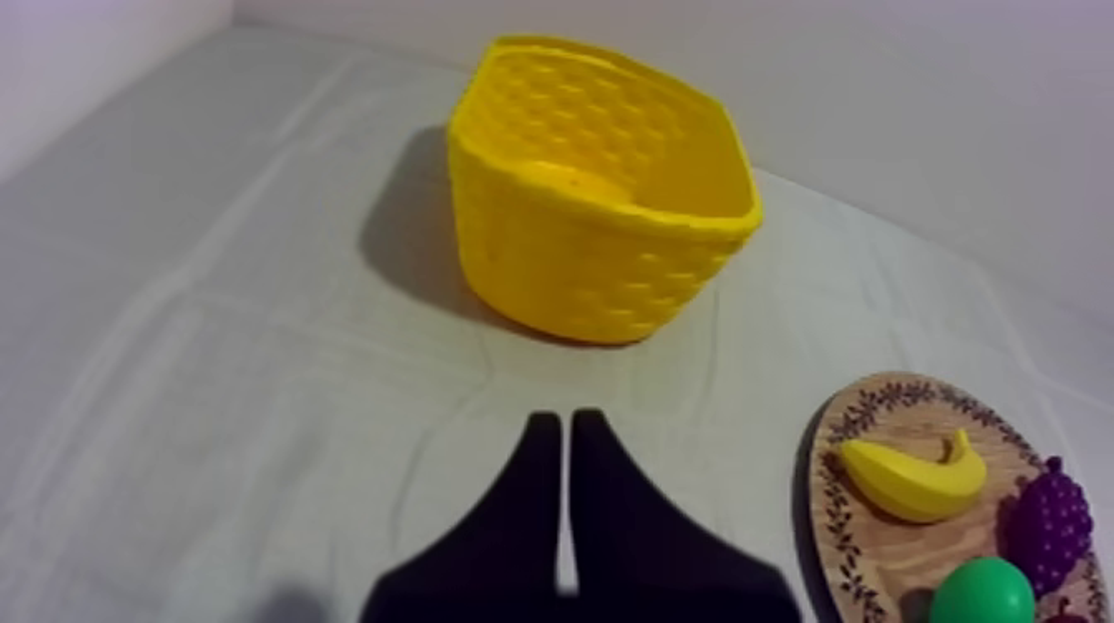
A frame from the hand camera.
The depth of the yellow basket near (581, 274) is 35 centimeters.
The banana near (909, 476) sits 35 centimeters from the camera.
